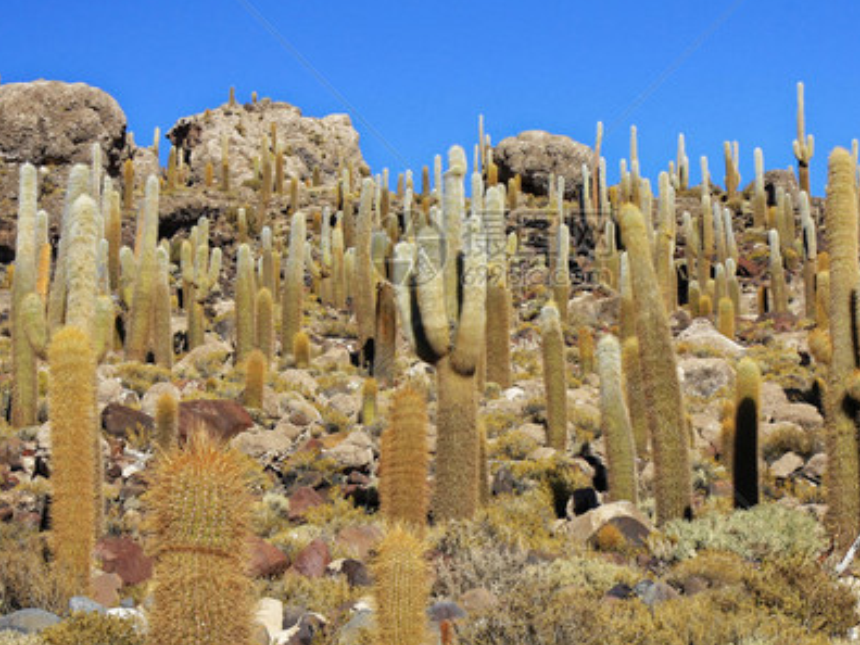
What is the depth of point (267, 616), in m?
7.02
